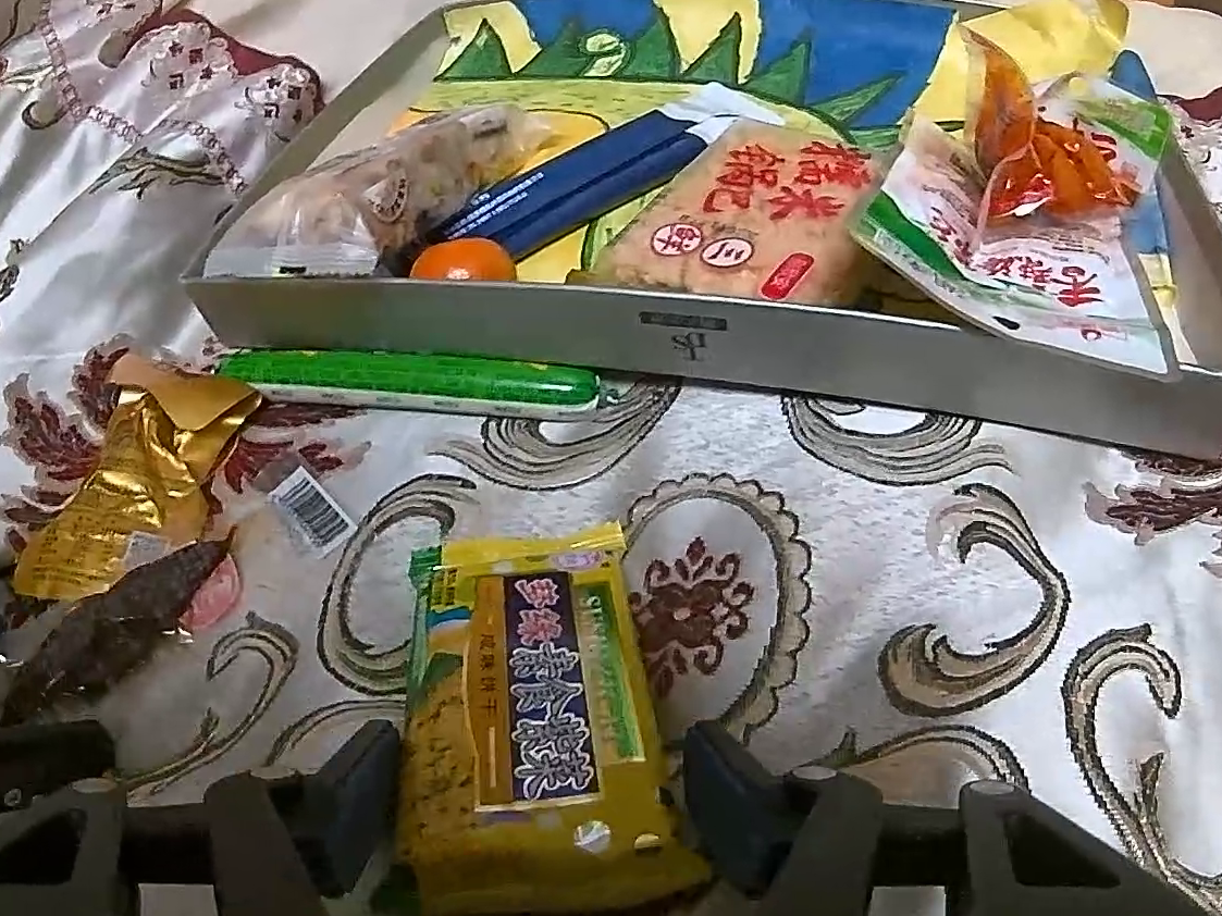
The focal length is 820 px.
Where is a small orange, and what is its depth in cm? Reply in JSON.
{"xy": [469, 257], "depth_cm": 23.6}
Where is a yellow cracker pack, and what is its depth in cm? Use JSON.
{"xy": [530, 768], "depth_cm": 12.9}
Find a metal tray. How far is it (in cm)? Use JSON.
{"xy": [892, 360], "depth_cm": 19.5}
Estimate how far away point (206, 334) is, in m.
0.30
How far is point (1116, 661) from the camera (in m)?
0.14
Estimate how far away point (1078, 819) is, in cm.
11.9
